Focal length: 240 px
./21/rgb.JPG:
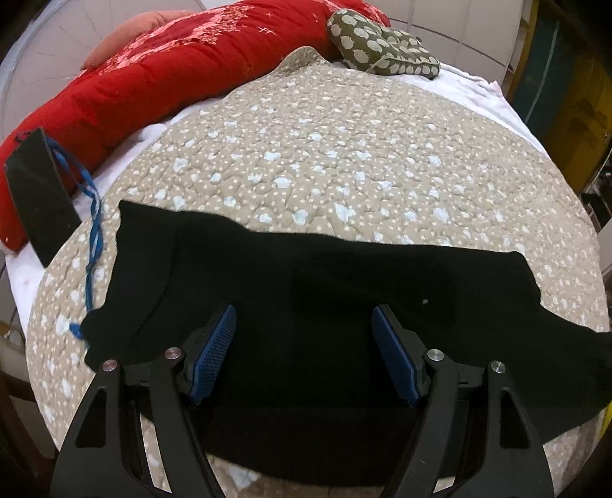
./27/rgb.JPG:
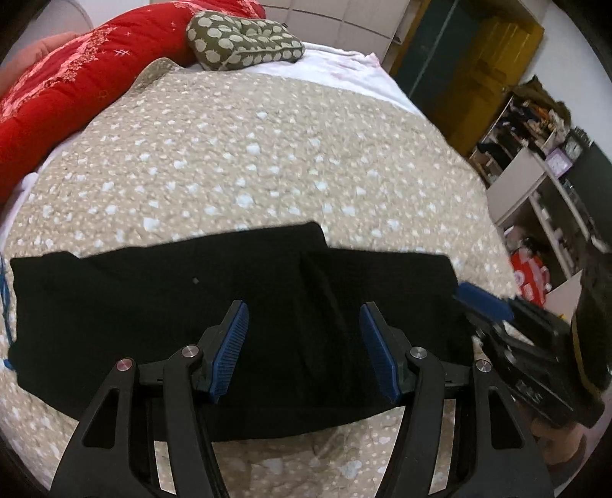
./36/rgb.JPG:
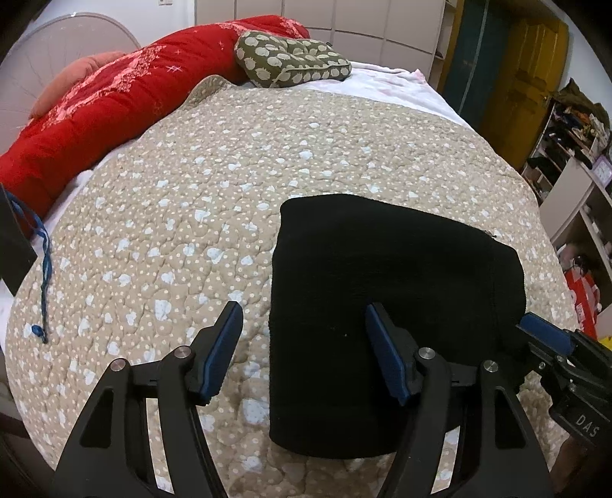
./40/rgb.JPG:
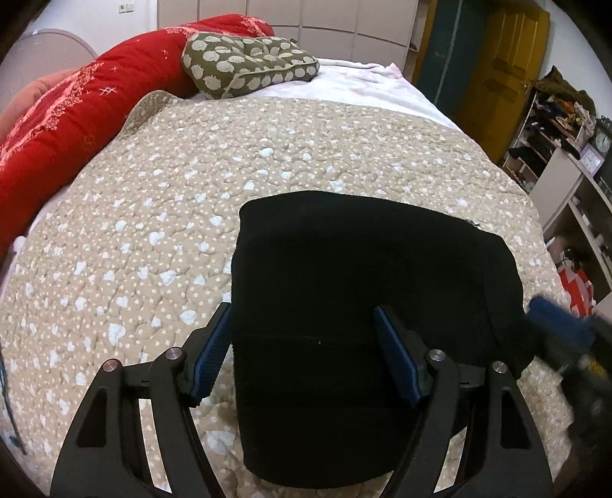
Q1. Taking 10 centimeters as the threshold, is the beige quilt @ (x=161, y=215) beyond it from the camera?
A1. yes

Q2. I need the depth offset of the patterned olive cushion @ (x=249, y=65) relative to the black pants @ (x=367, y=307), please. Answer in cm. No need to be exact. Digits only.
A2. 28

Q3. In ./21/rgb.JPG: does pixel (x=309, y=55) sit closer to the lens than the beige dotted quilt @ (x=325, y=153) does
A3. no

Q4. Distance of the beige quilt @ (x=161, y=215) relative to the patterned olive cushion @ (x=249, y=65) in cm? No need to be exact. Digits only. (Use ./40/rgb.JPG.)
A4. 42

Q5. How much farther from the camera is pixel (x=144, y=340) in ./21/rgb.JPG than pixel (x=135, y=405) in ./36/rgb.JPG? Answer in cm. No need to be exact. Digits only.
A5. 6

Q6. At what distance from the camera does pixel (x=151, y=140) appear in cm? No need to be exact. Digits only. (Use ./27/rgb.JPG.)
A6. 24

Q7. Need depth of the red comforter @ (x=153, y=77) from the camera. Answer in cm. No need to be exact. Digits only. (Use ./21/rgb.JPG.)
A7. 21

